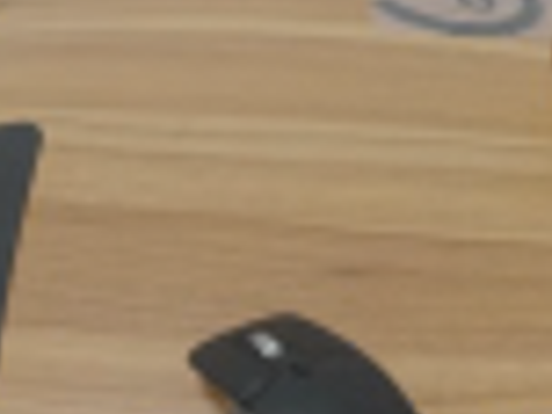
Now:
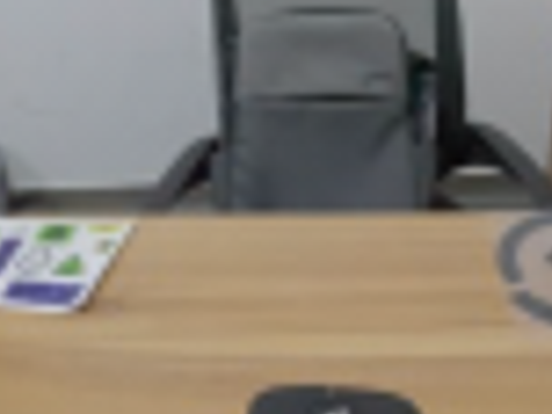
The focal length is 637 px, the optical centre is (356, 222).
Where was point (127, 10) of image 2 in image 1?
out of view
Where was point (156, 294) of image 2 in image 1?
out of view
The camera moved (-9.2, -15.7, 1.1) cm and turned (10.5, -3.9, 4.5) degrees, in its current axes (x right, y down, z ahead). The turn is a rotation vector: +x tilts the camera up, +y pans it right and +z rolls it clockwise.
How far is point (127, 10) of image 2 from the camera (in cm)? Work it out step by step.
Same point in image 1: out of view, so can't triangulate
Depth by eye ≈ 159.9 cm
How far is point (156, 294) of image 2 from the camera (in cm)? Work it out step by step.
Same point in image 1: out of view, so can't triangulate
Depth by eye ≈ 56.0 cm
